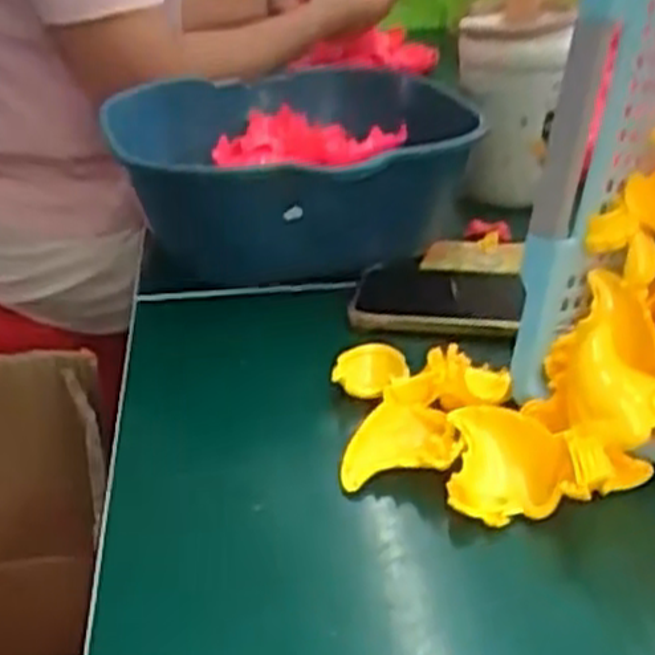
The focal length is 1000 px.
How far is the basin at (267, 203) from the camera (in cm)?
71.3
